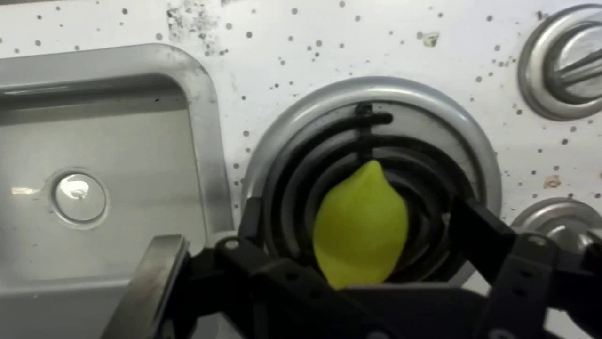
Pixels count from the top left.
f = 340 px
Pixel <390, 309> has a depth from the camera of 8.9 cm.
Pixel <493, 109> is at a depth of 16.1 cm.
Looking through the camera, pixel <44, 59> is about 15.9 cm away.
